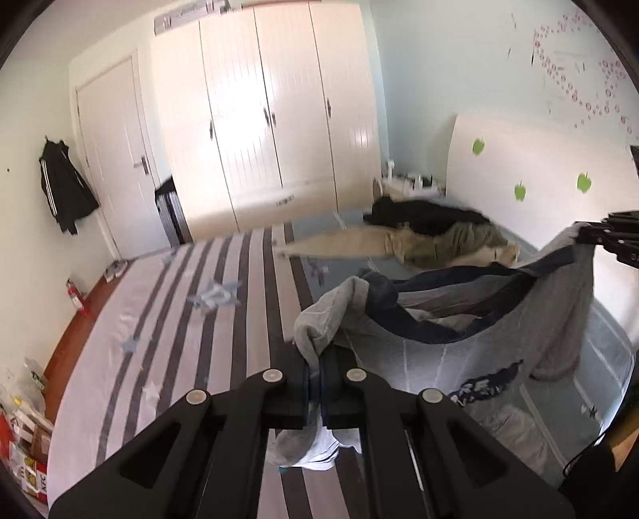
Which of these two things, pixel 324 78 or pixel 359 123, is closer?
pixel 324 78

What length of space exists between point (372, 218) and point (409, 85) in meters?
1.380

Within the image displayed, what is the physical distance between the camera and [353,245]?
37.84 inches

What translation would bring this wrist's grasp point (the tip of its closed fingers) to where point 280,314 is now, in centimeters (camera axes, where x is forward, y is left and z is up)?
(57.3, 9.6, -12.1)

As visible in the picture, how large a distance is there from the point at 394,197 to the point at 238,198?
111.4 cm

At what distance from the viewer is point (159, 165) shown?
1.858 metres

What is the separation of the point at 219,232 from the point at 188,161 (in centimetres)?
60.3

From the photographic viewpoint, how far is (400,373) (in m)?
0.117

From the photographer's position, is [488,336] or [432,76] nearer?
[488,336]

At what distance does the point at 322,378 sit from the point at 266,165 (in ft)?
5.712

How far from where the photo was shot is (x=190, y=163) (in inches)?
58.64

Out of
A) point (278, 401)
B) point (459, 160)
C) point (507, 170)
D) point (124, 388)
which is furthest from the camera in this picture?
point (459, 160)

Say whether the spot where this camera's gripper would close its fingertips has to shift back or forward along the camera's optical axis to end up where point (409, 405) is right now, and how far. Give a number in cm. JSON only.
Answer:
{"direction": "back", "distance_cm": 6.8}

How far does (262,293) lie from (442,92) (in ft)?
5.424

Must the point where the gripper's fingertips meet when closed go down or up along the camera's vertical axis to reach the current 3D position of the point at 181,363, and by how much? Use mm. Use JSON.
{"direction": "down", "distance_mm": 249}

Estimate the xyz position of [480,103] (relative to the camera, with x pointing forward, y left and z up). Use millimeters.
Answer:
(927, -938, 887)

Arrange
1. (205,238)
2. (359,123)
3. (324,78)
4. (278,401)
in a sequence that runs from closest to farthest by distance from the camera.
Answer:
(278,401)
(324,78)
(359,123)
(205,238)

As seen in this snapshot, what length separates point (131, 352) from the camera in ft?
1.964

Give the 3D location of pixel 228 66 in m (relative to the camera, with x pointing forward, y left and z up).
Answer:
(1.193, 0.572, 1.314)

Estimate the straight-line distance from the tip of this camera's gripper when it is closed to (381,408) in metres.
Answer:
0.075

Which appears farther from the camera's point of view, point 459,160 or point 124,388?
point 459,160

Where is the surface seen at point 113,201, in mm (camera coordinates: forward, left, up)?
(1871, 2087, 630)

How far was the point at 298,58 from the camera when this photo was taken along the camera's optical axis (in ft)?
4.120

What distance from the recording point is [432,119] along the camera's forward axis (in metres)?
1.404

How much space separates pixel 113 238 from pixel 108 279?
0.513 meters

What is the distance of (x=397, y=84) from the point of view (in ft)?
5.379

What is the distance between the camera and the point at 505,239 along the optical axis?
0.722m
